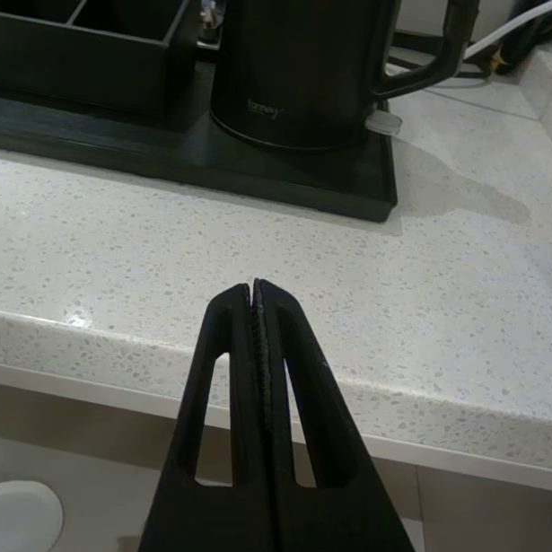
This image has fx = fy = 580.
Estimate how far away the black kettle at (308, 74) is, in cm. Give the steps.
Actual size ≈ 17.9 cm
Endpoints: (215, 74), (452, 74)
Size in the image = 452 − 215 = 237 px
Depth = focal length × actual size ÷ size in the image = 580 × 17.9 ÷ 237 = 43.8 cm
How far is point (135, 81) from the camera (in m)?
0.453
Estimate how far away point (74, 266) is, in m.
0.328
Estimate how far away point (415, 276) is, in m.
0.362
